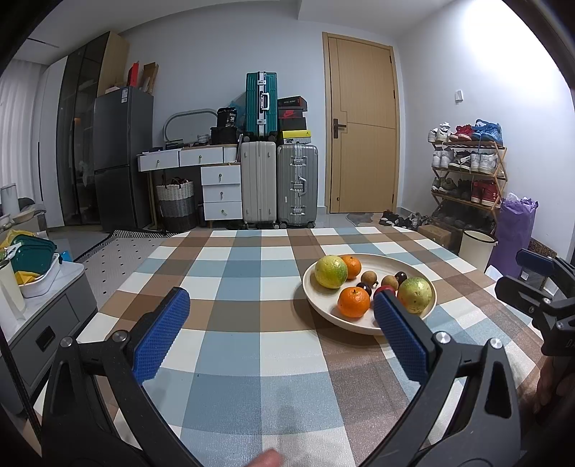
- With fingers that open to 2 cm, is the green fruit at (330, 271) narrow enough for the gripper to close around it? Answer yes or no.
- No
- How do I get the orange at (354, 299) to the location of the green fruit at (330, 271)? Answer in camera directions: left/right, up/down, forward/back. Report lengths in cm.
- 2.3 cm to the left, 2.8 cm up and 6.4 cm forward
